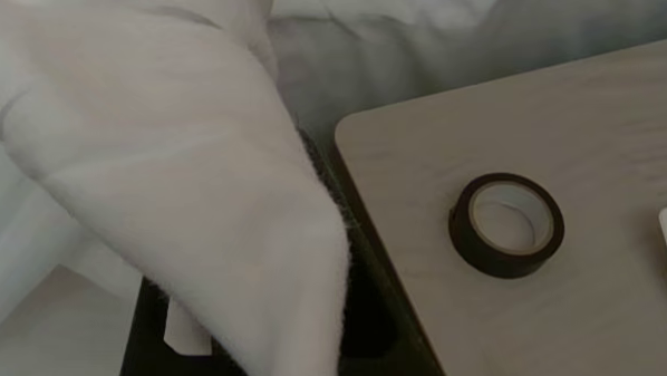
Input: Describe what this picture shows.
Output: A roll of tape sits on a pale board or tabletop with a rounded corner, beside a draped whitish cloth and a dark object partly covered by it.
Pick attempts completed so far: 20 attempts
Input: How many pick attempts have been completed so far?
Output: 20 attempts
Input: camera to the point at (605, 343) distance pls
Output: About 16.0 inches.
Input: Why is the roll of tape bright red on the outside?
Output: The roll of tape is actually black on the outside, not bright red.
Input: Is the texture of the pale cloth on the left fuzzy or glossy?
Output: Fuzzy
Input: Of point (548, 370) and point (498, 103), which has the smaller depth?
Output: Point (548, 370).
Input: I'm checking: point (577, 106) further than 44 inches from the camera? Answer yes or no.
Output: No.
